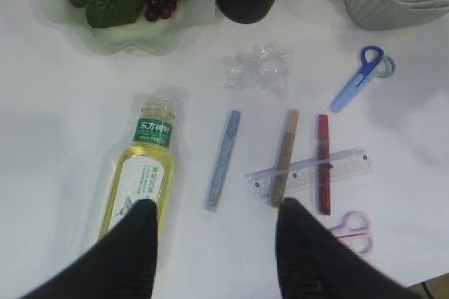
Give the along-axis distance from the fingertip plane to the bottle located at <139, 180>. 24.5 centimeters
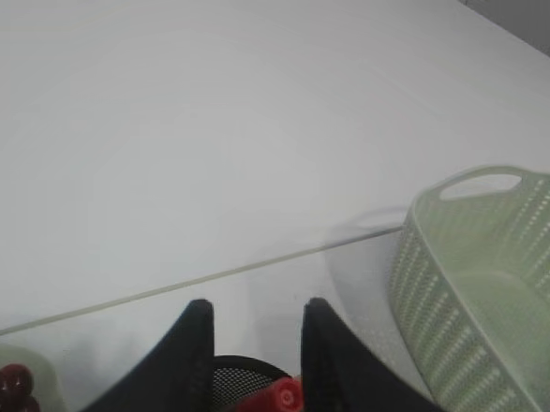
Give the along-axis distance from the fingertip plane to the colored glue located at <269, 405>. 2.4 centimeters
